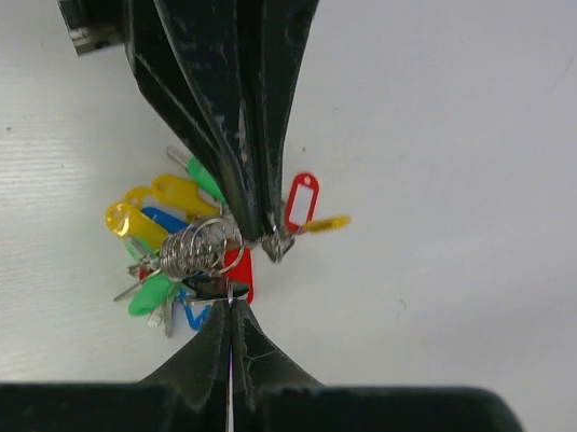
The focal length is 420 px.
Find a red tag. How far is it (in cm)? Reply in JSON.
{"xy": [300, 205], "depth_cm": 31.8}
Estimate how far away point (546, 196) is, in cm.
40.5
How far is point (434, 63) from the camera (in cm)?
36.6
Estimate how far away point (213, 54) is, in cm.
10.8
